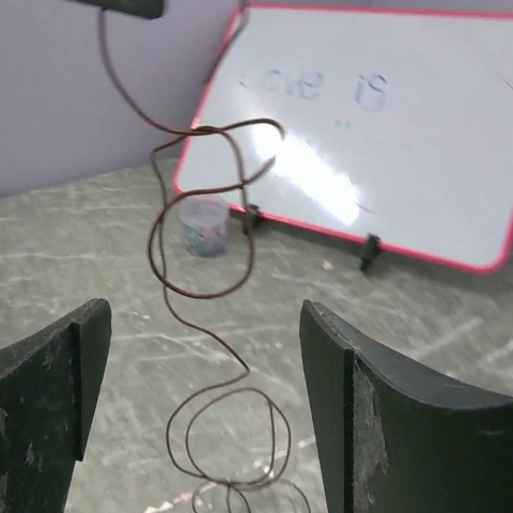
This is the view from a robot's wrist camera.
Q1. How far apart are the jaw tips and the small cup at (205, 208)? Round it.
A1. Approximately 42 centimetres.

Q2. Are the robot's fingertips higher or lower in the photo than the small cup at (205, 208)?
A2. Lower.

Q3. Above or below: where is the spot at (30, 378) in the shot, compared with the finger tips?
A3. Below.

